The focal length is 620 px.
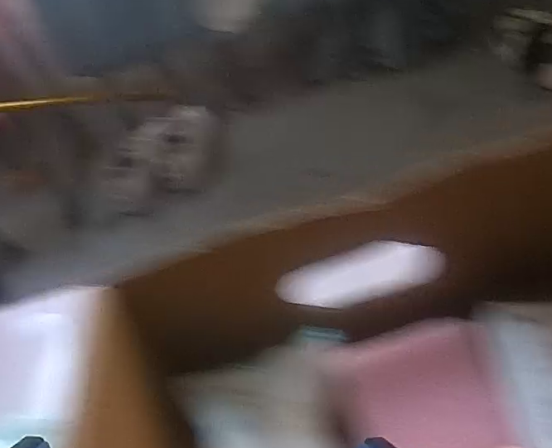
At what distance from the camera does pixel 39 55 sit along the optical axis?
56.34 inches

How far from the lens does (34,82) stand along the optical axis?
4.886 ft

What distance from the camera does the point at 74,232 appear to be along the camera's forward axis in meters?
1.411

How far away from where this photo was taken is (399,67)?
1.372 m

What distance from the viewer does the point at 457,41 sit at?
1.299m

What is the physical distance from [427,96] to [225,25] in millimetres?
486

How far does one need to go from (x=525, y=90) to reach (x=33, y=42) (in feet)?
3.819

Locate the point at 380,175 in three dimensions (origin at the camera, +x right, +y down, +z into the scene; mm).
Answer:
(219, -104, 1283)

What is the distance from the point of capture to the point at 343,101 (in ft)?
4.795

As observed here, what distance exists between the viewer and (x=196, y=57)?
1.323m

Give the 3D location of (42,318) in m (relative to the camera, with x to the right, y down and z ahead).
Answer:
(-0.220, 0.086, 0.552)

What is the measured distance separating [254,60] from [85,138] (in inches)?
19.48

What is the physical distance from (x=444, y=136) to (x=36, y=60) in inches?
39.18

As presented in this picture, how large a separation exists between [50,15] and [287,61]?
0.539m

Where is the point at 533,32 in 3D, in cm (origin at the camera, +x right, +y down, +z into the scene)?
(57.3, -44.0, 125.3)

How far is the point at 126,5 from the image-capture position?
1239 millimetres

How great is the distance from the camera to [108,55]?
4.326 ft
